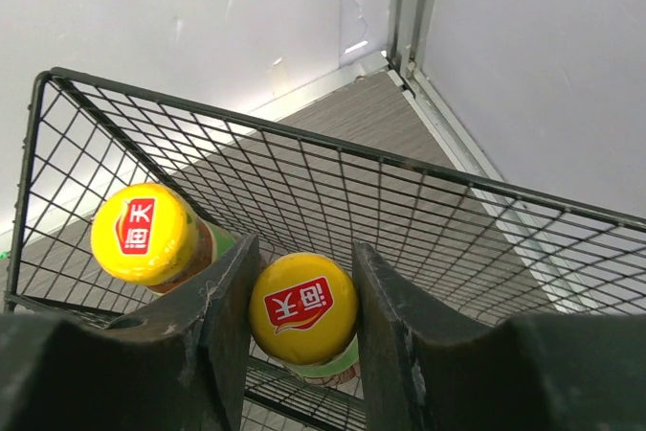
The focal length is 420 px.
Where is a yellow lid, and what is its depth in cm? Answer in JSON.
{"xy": [303, 304], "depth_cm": 11.5}
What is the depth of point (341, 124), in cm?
40.9
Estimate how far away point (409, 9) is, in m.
0.385
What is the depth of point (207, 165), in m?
0.405
